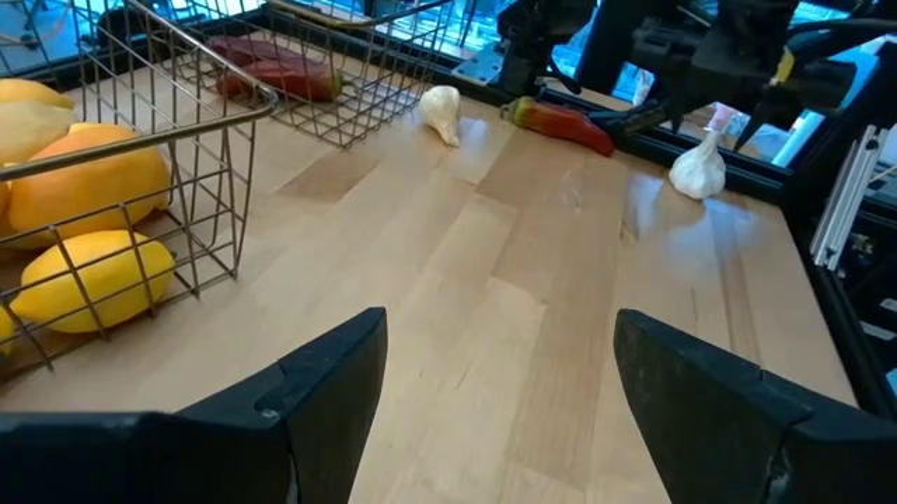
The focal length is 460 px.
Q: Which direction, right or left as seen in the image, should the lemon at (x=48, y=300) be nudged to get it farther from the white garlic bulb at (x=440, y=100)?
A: left
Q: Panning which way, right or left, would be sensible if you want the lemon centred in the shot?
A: left
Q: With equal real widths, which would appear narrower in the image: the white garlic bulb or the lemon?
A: the white garlic bulb
